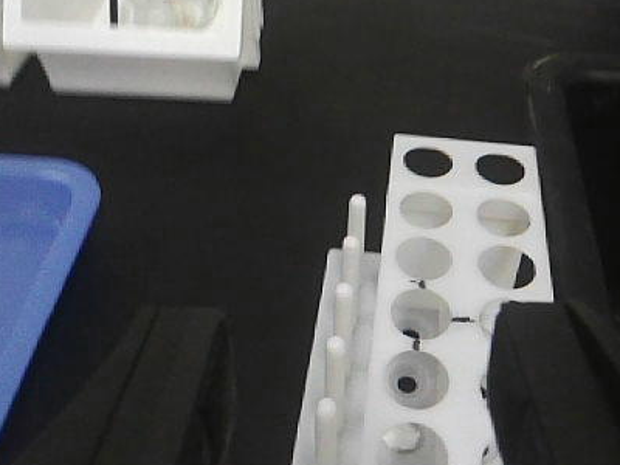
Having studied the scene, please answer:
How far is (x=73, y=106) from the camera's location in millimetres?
545

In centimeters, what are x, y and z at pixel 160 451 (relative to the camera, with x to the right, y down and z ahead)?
(-1.6, 2.3, 8.8)

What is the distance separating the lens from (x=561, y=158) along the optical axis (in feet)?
1.63

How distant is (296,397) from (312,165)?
0.550 ft

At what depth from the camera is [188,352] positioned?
111mm

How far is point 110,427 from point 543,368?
54mm

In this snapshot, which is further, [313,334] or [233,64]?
[233,64]

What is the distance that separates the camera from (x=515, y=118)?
1.729ft

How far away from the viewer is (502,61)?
1.888ft

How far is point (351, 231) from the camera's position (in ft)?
1.23

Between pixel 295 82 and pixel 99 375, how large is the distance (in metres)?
0.47

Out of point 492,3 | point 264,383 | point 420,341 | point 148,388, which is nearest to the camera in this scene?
point 148,388

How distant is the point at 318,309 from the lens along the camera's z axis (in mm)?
417

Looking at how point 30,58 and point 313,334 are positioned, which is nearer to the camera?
point 313,334

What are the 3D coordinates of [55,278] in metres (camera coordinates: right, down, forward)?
(-0.125, 0.022, 0.396)

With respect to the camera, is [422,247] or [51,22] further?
[51,22]

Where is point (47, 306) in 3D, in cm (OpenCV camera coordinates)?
(-12.4, 3.4, 38.5)

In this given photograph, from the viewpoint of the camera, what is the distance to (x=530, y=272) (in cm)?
31.6

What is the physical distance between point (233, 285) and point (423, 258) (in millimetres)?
147

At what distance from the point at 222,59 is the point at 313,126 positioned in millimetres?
77

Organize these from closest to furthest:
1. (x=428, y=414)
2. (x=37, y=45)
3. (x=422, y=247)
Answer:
(x=428, y=414) < (x=422, y=247) < (x=37, y=45)

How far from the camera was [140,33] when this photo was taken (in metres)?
0.49

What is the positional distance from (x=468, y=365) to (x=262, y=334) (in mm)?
152
